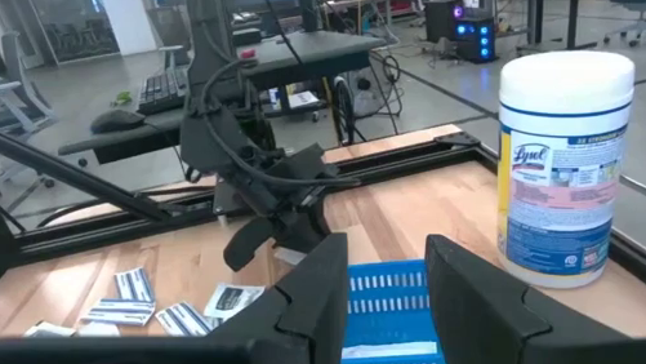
Which would the camera see as farther away: the white bottle at (565, 167) or the spot at (293, 209)?
=> The spot at (293, 209)
Please compare the spot at (7, 88) and the spot at (288, 66) and say which is nearer to the camera.
=> The spot at (288, 66)
For my depth test, please say which of the spot at (450, 107) and the spot at (567, 221) is the farther object.
=> The spot at (450, 107)
Determine whether the spot at (133, 103) is positioned farther from the camera than the spot at (384, 177). Reply YES or NO.
=> YES
What distance is there between the white bottle at (565, 167) and the spot at (293, 209)?
=> 28.1 centimetres
